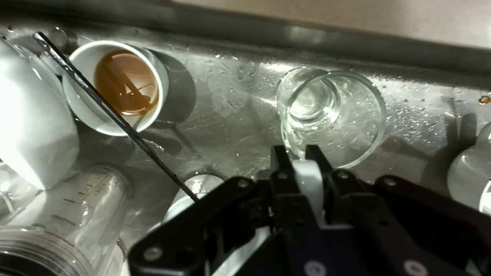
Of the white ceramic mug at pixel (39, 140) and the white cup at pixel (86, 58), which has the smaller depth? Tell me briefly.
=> I'd say the white ceramic mug.
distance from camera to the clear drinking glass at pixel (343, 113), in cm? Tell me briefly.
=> About 29.0 cm.
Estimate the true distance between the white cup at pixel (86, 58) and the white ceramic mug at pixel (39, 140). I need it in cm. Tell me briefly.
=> Somewhere around 9.1 cm.
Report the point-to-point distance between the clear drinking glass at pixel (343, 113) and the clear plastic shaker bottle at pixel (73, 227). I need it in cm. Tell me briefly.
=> My estimate is 26.2 cm.
